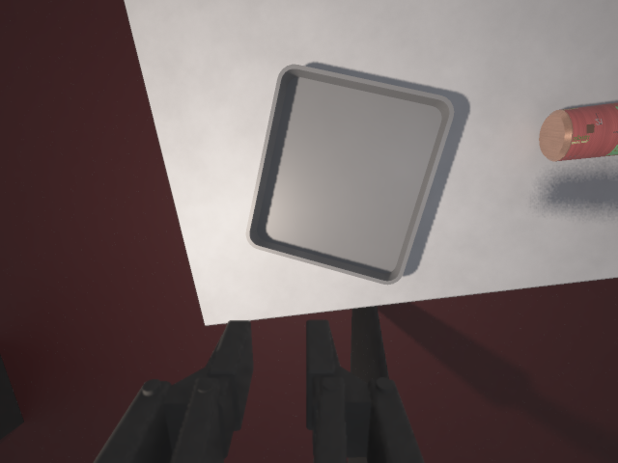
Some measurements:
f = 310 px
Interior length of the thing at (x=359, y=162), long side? about 21.1 centimeters
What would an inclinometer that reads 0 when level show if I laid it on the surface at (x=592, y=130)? about 0°
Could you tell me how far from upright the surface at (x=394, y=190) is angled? about 90°
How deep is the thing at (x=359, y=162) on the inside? about 3.1 centimeters
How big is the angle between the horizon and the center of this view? about 77°
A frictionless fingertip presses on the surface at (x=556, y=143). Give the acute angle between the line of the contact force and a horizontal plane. about 0°
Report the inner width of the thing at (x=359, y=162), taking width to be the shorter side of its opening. about 19.0 centimeters
